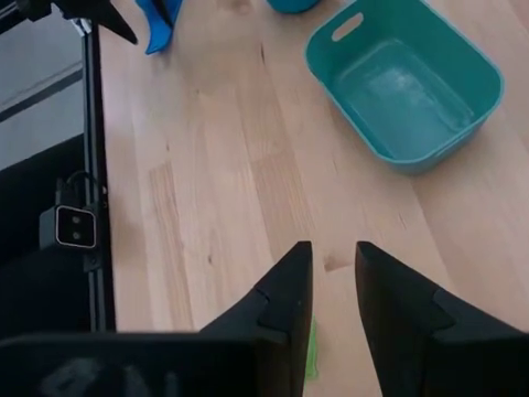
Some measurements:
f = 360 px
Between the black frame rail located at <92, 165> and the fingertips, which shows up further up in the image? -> the black frame rail located at <92, 165>
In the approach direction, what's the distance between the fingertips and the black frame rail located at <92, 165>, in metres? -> 0.329 m
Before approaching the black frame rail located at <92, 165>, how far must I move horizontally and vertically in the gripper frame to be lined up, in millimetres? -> left 279 mm; down 62 mm
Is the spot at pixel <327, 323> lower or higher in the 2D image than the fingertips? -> lower
